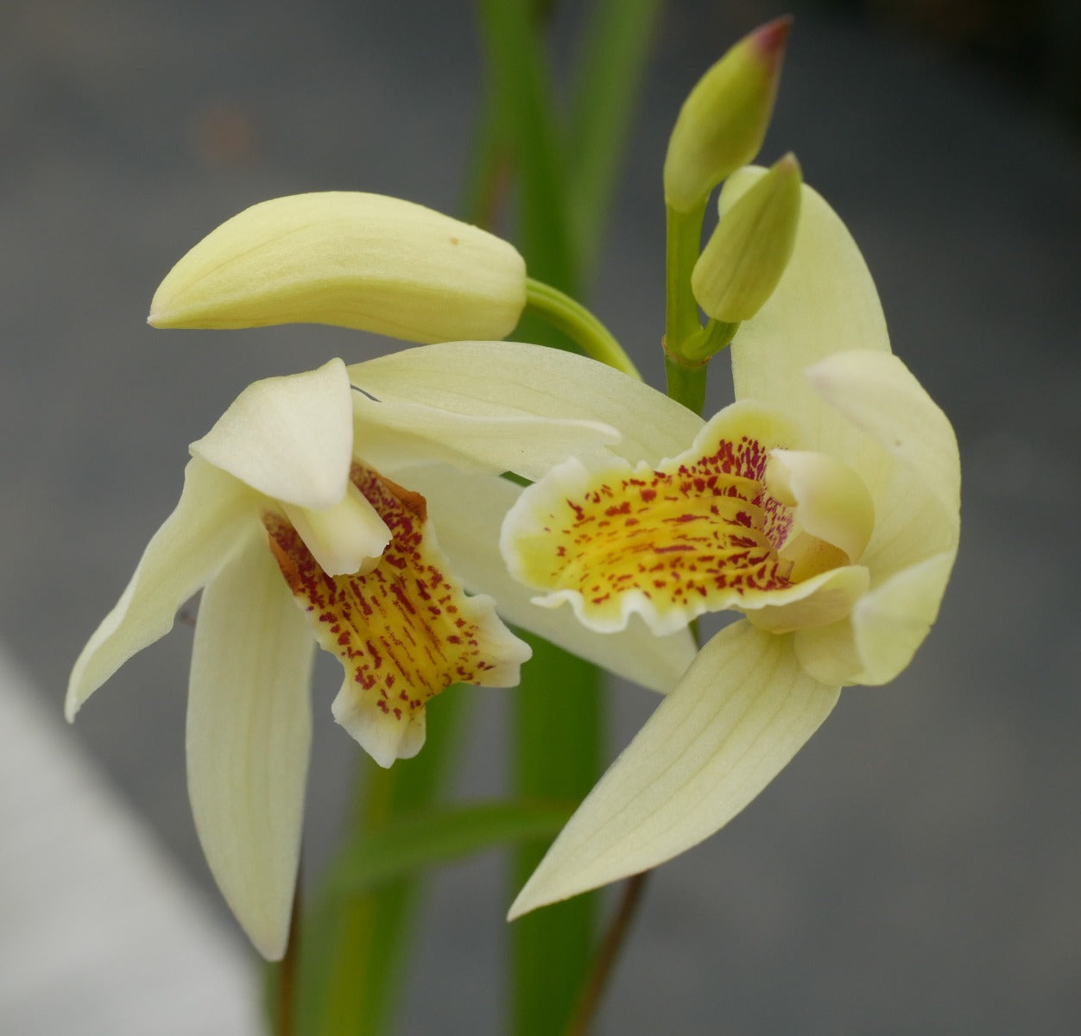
> How long would a straight line from the orchid flower at (755, 548) to the point at (219, 761) be?
A string stretched from the orchid flower at (755, 548) to the point at (219, 761) would measure 42 mm.
> Give the depth of the orchid flower at (755, 548) relative to the camera.
The depth of the orchid flower at (755, 548) is 138 mm.
> Along the viewing direction, how far away is the cream-colored petal at (252, 740)?
The cream-colored petal at (252, 740) appears at a camera distance of 145 mm.
> Can you tell if the point at (251, 433) is more than 200 mm away from the camera?
Nope
